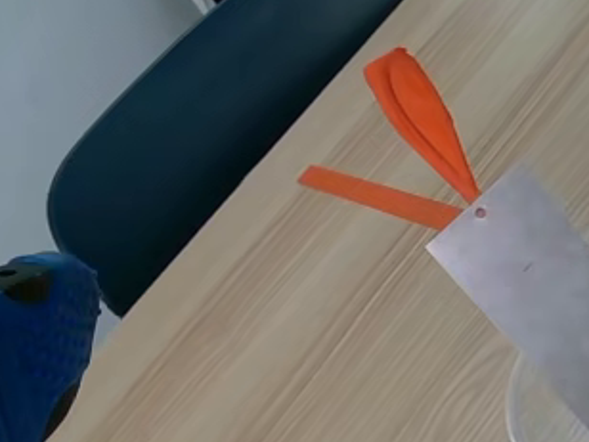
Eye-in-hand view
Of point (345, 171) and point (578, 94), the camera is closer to point (578, 94).
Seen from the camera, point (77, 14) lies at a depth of 162.4 centimeters.
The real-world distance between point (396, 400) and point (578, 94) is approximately 23.8 centimeters.
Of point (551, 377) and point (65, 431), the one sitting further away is point (65, 431).
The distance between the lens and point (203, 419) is 48.0 centimeters.
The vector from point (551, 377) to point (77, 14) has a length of 153.6 centimeters.
